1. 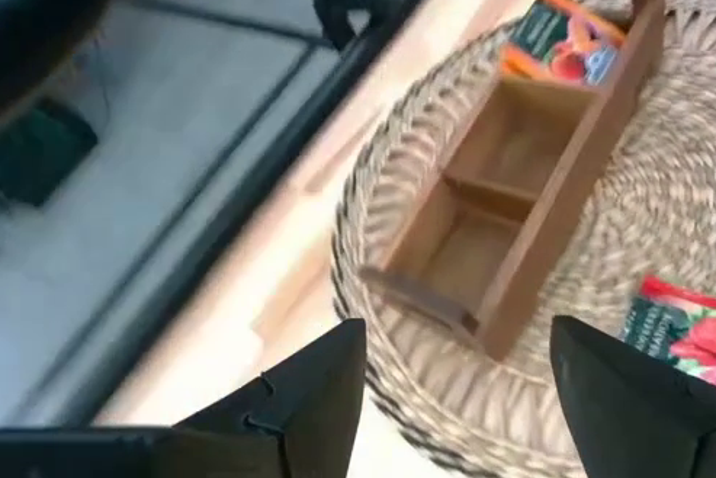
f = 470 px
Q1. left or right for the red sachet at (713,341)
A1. Right

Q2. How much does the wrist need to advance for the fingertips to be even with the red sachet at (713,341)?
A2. 107 millimetres

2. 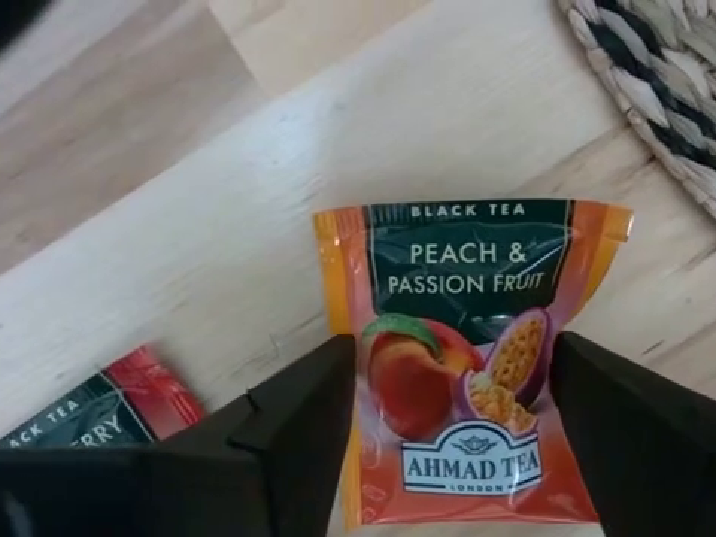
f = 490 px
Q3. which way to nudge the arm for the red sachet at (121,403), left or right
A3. Left

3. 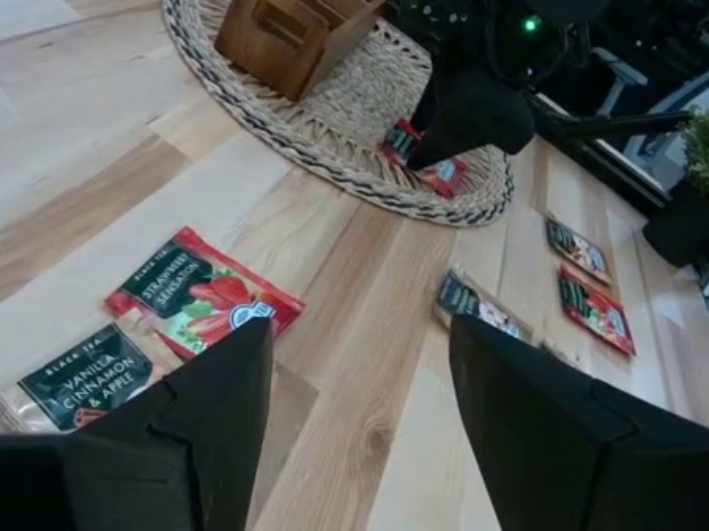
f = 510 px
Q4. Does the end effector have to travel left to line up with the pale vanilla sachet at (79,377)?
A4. Yes

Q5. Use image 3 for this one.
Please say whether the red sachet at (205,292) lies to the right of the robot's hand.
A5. No

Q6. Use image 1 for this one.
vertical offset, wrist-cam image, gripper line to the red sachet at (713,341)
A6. 62 millimetres down

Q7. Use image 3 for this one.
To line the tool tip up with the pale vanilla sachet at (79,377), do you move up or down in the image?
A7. Down

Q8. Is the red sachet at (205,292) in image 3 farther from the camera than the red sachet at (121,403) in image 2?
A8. Yes

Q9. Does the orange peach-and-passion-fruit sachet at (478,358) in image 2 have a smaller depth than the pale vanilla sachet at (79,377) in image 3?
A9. Yes

